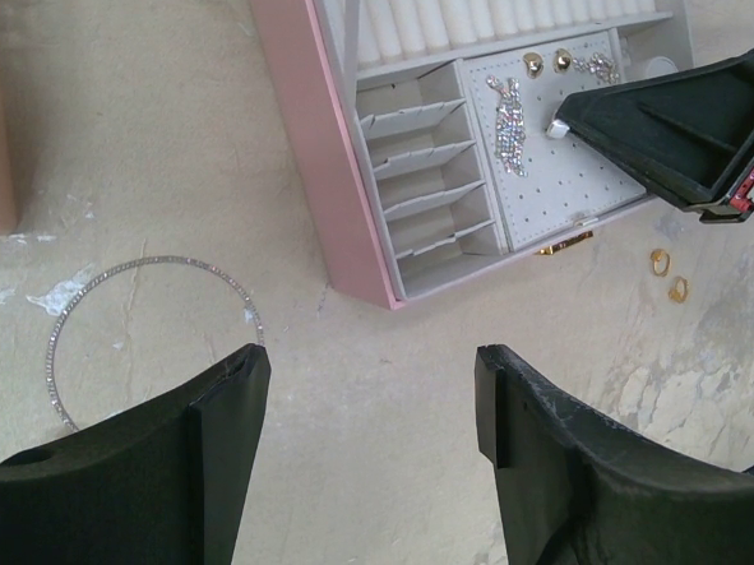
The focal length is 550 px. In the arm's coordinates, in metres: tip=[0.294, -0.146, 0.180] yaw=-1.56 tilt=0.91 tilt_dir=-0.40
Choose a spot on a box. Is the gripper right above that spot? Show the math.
Box: at (311, 144)
Going straight down, the gripper lands at: (251, 303)
Gap right in the picture ≈ 0.022 m
Gap up in the picture ≈ 0.081 m
Picture right, in the arm's axes = (cos(yaw), sin(yaw)) = (cos(-1.56), sin(-1.56)) = (0.011, -1.000)
Picture up, in the arm's axes = (-sin(yaw), cos(yaw)) = (1.000, 0.011)
Move = gap right × picture right + gap up × picture up = 0.022 × (0.011, -1.000) + 0.081 × (1.000, 0.011) = (0.081, -0.021) m
New position = tip + move = (0.294, -0.146) + (0.081, -0.021) = (0.375, -0.167) m
Length of the move = √(0.081² + (-0.021)²) = 0.084 m
Lined up (within 0.02 m)? 0.084 ≥ 0.02, so no
